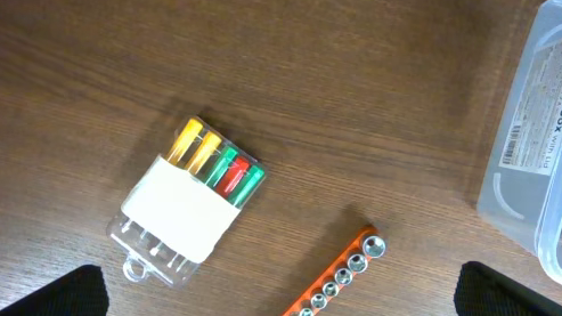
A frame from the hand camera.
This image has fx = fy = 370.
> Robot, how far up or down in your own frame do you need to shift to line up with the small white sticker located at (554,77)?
1.9 cm up.
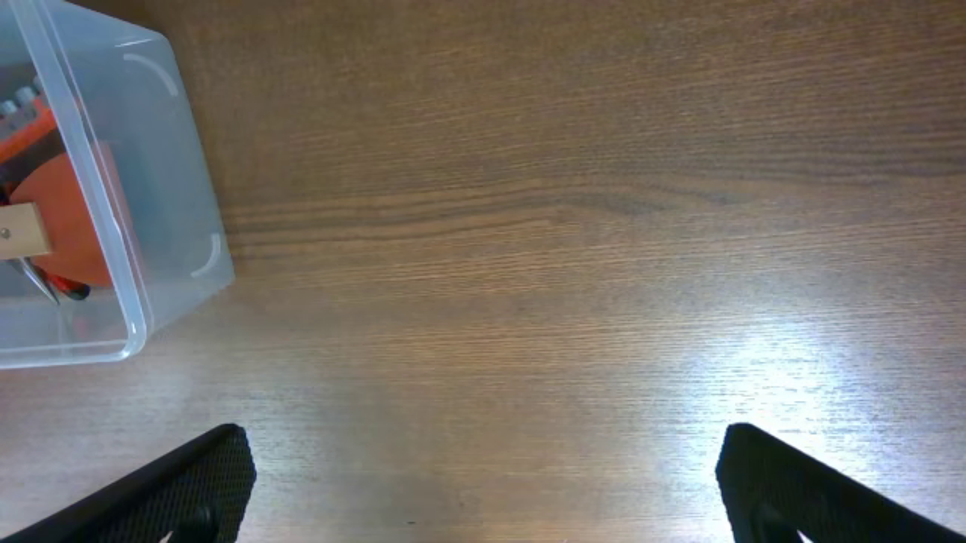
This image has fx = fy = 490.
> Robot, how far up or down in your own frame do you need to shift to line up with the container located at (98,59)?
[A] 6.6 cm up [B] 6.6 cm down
A
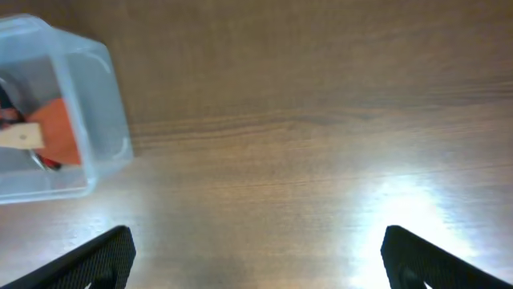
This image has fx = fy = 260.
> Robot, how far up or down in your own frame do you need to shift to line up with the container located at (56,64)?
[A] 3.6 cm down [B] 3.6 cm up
B
